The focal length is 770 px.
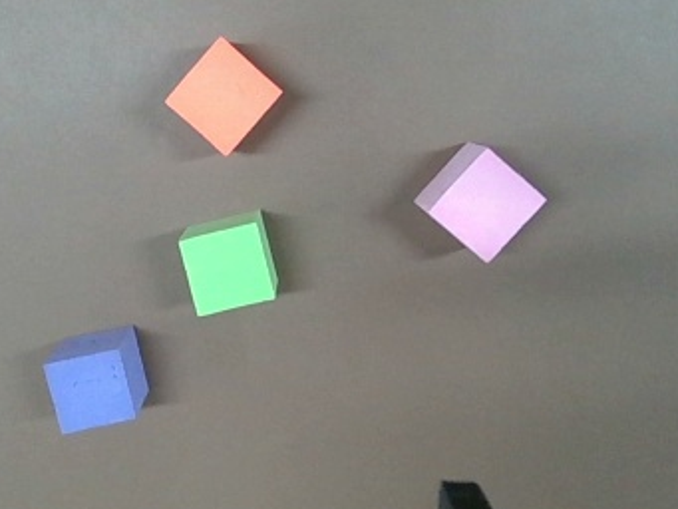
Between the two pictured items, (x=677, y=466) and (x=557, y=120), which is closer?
(x=557, y=120)

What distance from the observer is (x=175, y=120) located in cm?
60.2

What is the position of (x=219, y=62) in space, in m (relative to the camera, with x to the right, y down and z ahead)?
(-0.085, -0.136, 0.538)

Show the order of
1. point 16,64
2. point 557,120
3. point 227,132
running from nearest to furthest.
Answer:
1. point 227,132
2. point 16,64
3. point 557,120

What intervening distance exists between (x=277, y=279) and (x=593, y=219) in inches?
10.23

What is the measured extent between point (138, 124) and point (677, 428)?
518 millimetres

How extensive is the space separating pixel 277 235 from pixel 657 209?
0.306m

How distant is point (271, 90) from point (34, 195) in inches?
8.66

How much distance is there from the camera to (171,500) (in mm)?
673

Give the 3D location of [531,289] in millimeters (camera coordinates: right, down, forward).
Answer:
(156, 28, 652)

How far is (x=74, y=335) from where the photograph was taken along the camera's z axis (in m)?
0.634

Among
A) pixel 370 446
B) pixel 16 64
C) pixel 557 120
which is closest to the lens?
pixel 16 64

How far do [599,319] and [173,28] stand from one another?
0.419 meters

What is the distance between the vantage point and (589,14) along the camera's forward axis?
60.8 centimetres

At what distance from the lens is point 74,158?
60.2 cm

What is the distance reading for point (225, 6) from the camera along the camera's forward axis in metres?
0.586

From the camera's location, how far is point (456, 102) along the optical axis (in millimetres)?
615

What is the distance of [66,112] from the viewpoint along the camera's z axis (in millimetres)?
594

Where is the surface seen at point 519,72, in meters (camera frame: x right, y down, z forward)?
(0.140, -0.142, 0.614)

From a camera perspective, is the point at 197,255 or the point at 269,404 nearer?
the point at 197,255

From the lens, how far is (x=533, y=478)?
0.689 metres

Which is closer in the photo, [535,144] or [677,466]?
[535,144]

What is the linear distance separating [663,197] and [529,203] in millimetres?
141
